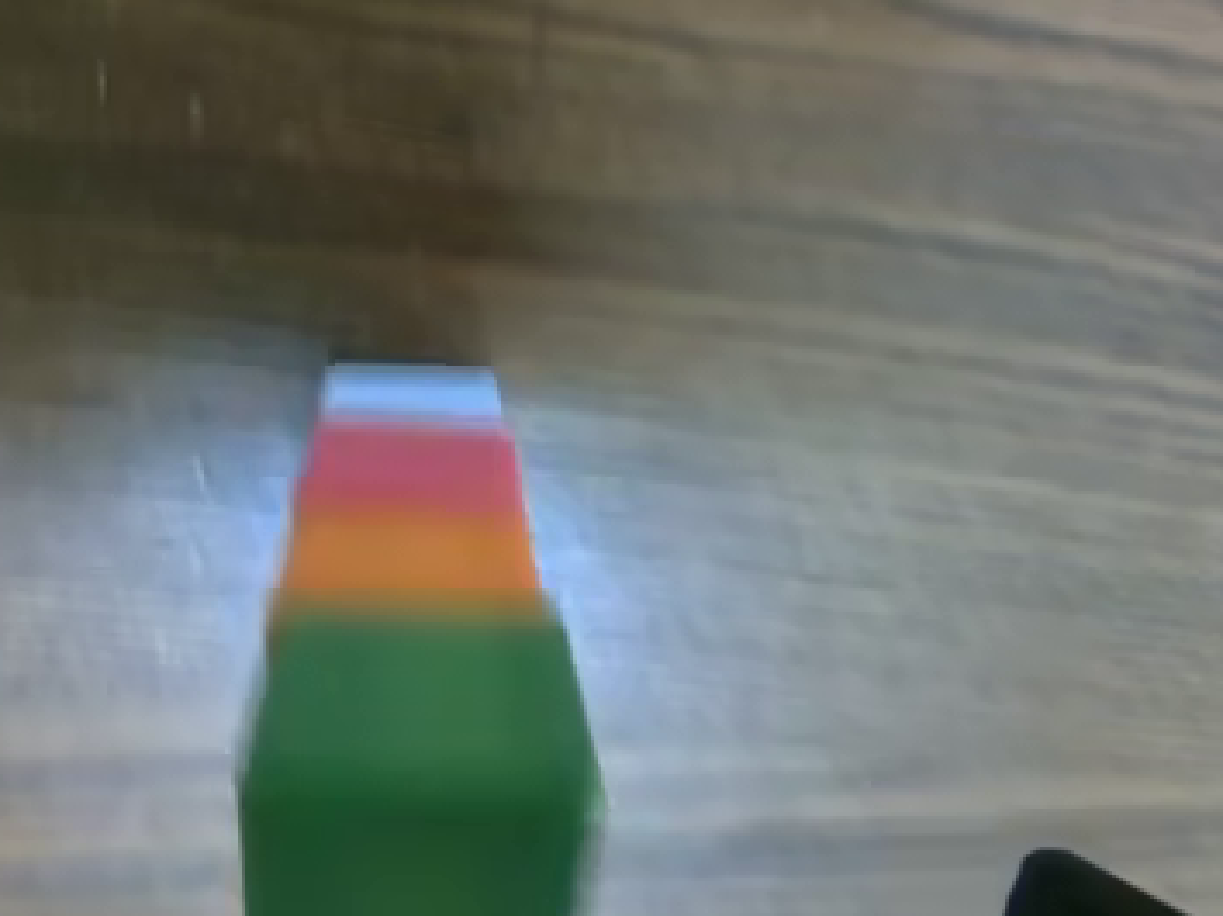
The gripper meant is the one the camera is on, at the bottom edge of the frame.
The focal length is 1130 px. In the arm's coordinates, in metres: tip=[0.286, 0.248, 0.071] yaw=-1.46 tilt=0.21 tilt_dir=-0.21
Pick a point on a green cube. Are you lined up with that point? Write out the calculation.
Green cube: at (416, 807)
Where the gripper would land: (451, 893)
Error right in the picture: about -0.001 m
Error up in the picture: about 0.017 m
Picture right, in the arm's axes = (cos(yaw), sin(yaw)) = (cos(-1.46), sin(-1.46)) = (0.111, -0.994)
Picture up, in the arm's axes = (-sin(yaw), cos(yaw)) = (0.994, 0.111)
Move = error right * picture right + error up * picture up = -0.001 * (0.111, -0.994) + 0.017 * (0.994, 0.111) = (0.017, 0.003) m
Goal = tip + move = (0.286, 0.248) + (0.017, 0.003) = (0.303, 0.251) m
Distance to move = sqrt(0.017^2 + 0.003^2) = 0.017 m
Lined up (within 0.02 m)? 0.017 < 0.02, so yes
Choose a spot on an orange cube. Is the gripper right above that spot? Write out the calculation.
Orange cube: at (409, 558)
Where the gripper would land: (451, 893)
Error right in the picture: about -0.003 m
Error up in the picture: about 0.022 m
Picture right, in the arm's axes = (cos(yaw), sin(yaw)) = (cos(-1.46), sin(-1.46)) = (0.111, -0.994)
Picture up, in the arm's axes = (-sin(yaw), cos(yaw)) = (0.994, 0.111)
Move = error right * picture right + error up * picture up = -0.003 * (0.111, -0.994) + 0.022 * (0.994, 0.111) = (0.022, 0.005) m
Goal = tip + move = (0.286, 0.248) + (0.022, 0.005) = (0.308, 0.253) m
Distance to move = sqrt(0.022^2 + 0.005^2) = 0.023 m
Lined up (within 0.02 m)? 0.023 >= 0.02, so no
